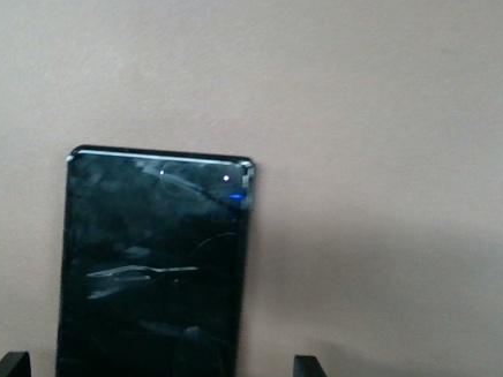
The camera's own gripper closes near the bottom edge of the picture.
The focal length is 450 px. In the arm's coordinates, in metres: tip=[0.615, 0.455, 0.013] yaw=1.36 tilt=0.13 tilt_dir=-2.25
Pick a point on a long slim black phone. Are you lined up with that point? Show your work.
Long slim black phone: at (154, 306)
Going straight down, the gripper lands at: (170, 354)
Gap right in the picture ≈ -0.006 m
Gap up in the picture ≈ 0.019 m
Picture right, in the arm's axes = (cos(yaw), sin(yaw)) = (cos(1.36), sin(1.36)) = (0.209, 0.978)
Picture up, in the arm's axes = (-sin(yaw), cos(yaw)) = (-0.978, 0.209)
Move = gap right × picture right + gap up × picture up = -0.006 × (0.209, 0.978) + 0.019 × (-0.978, 0.209) = (-0.020, -0.002) m
New position = tip + move = (0.615, 0.455) + (-0.020, -0.002) = (0.595, 0.453) m
Length of the move = √((-0.020)² + (-0.002)²) = 0.02010 m
Lined up (within 0.02 m)? 0.02010 ≥ 0.02, so no
